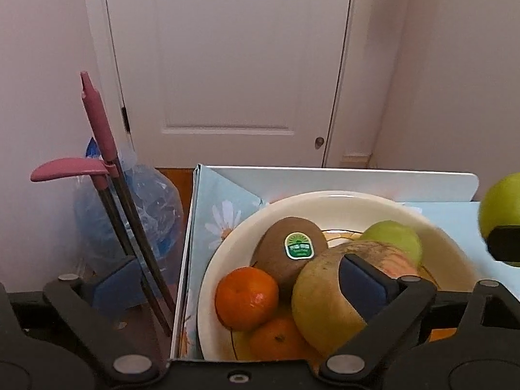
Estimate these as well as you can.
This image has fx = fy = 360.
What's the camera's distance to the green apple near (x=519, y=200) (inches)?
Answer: The green apple near (x=519, y=200) sits about 6.0 in away.
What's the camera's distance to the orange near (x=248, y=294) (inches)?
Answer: The orange near (x=248, y=294) sits about 8.1 in away.
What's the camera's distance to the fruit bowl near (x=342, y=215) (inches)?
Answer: The fruit bowl near (x=342, y=215) sits about 11.1 in away.
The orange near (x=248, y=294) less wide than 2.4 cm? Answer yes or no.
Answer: No.
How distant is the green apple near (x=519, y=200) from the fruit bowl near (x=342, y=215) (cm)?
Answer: approx 14.9 cm
